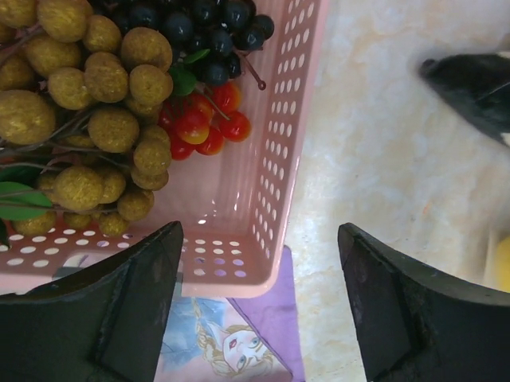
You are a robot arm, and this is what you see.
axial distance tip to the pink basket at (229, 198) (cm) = 9.5
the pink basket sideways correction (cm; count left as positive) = +2.9
